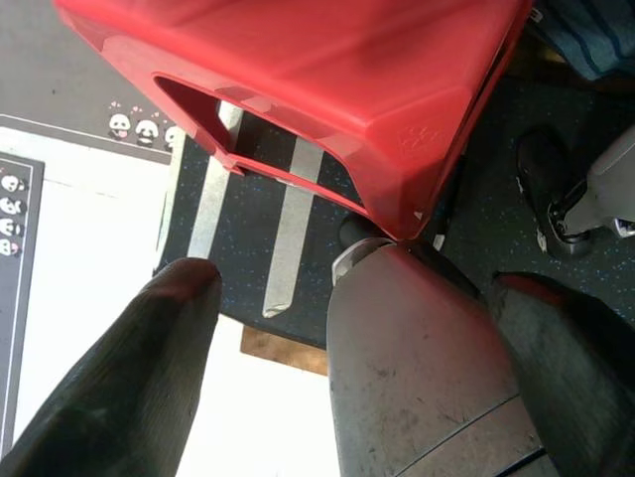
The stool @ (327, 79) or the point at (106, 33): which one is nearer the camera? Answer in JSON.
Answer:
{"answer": "stool @ (327, 79)"}
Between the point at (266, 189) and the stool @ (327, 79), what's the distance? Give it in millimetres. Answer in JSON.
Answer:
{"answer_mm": 439}
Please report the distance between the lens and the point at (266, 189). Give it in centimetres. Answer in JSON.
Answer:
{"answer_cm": 63.4}
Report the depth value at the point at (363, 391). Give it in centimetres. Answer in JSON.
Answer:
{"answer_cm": 13.0}
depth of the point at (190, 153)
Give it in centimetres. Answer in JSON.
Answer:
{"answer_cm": 63.6}
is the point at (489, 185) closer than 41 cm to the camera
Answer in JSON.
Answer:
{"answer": false}
